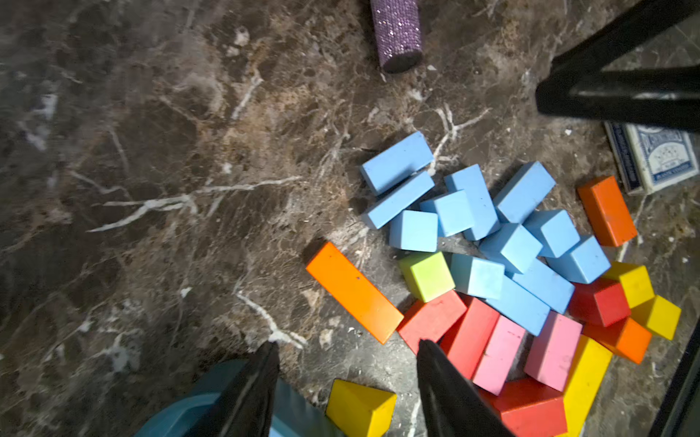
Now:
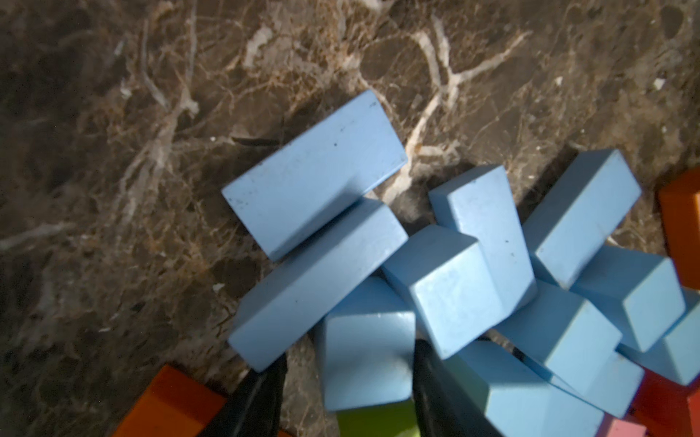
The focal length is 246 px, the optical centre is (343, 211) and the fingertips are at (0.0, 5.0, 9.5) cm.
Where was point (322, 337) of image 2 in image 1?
[399, 221]
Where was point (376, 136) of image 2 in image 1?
[421, 148]
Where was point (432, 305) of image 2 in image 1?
[443, 210]
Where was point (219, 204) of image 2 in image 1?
[355, 173]
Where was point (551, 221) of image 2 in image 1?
[505, 193]
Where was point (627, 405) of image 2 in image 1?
[565, 307]
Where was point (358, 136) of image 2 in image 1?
[413, 148]
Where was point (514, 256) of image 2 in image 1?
[485, 206]
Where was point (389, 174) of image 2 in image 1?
[426, 164]
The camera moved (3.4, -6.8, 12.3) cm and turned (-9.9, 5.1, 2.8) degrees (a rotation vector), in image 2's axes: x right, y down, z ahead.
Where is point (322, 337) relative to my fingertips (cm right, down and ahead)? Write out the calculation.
In image 1: (399, 221)
Lens distortion: small
Corrected for the turn = (399, 221) rotated by (9.9, -5.1, -2.8) degrees = (376, 176)
Parallax in y = 176 - 337 = -161 px
Pixels from centre = 176 - 211 = -35 px
Depth = (focal length × move down - pixels from centre × move ahead) / parallax = (246 × (-6.8) - (-35) × 12.3) / (-161) = (-1672.8 - (-430.5)) / (-161) = -1242.3 / (-161) = 7.7 cm
Right of the camera ≈ -0.7 cm
Down from the camera ≈ 3.7 cm
From the fingertips = (right, down, depth) - fingertips = (-0.7, 3.7, 7.7) - (0.0, 5.0, 9.5) = (-0.7, -1.3, -1.8) cm
Between the fingers? no
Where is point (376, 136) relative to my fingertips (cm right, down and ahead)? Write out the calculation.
In image 1: (421, 148)
Lens distortion: small, but non-square pixels can throw off triangulation
Depth ≈ 8.7 cm
Right of the camera ≈ 1.2 cm
Down from the camera ≈ -2.5 cm
From the fingertips = (right, down, depth) - fingertips = (1.2, -2.5, 8.7) - (0.0, 5.0, 9.5) = (1.2, -7.5, -0.8) cm
Between the fingers? no
